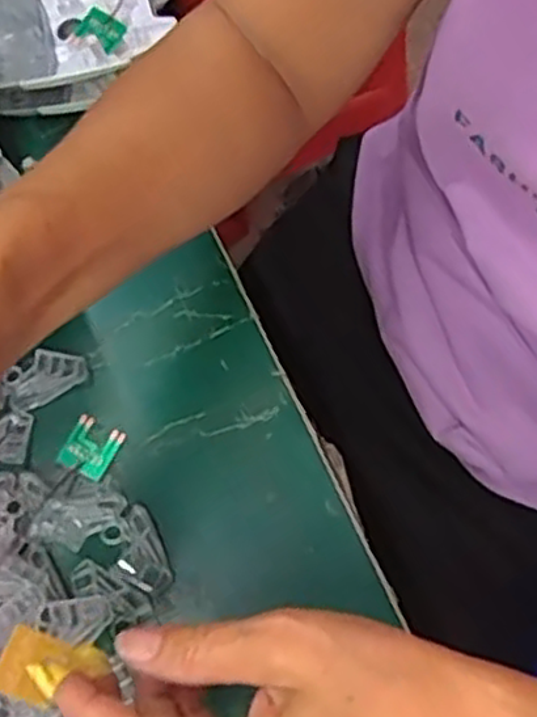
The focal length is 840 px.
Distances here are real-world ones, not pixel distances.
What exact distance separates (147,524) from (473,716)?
0.17m

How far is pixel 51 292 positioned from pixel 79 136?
0.07 meters

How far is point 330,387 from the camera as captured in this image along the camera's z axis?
607 mm

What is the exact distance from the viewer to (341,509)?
1.266 feet

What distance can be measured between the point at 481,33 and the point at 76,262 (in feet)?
0.52

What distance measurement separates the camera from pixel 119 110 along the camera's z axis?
32.5cm

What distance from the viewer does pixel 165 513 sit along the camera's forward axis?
0.38 meters

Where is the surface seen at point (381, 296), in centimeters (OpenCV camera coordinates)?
(6.8, -3.7, 50.1)

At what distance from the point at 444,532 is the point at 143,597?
0.28 m

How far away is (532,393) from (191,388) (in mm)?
176

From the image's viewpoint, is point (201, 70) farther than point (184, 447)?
No

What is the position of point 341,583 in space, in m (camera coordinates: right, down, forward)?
(0.032, 0.099, 0.371)

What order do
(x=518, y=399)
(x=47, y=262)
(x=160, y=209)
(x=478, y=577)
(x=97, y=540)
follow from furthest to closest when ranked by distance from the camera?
(x=478, y=577)
(x=518, y=399)
(x=97, y=540)
(x=160, y=209)
(x=47, y=262)

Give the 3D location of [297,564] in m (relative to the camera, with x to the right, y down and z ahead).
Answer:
(0.013, 0.091, 0.375)

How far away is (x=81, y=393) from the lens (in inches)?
16.03

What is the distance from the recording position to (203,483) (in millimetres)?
389

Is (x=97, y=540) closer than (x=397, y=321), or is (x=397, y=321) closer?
(x=97, y=540)

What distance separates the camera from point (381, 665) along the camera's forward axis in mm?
267

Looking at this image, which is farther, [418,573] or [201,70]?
[418,573]

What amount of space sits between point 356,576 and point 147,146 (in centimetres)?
20.3

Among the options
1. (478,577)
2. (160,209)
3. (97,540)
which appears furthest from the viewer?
(478,577)

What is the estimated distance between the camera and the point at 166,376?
1.354 feet

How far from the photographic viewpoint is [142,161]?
0.32 metres
